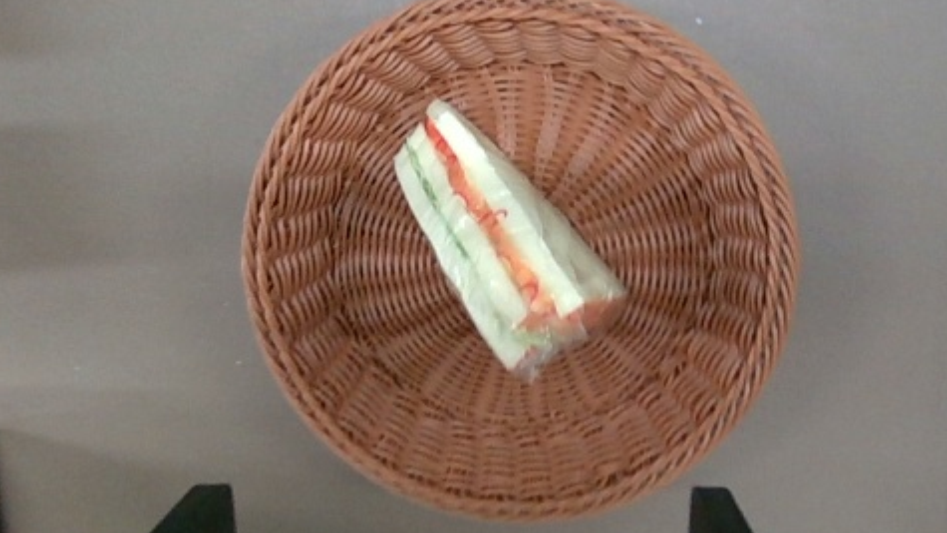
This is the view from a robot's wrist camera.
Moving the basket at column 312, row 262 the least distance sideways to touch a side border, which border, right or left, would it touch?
left

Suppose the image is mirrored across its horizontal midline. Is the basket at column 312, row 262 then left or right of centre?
left

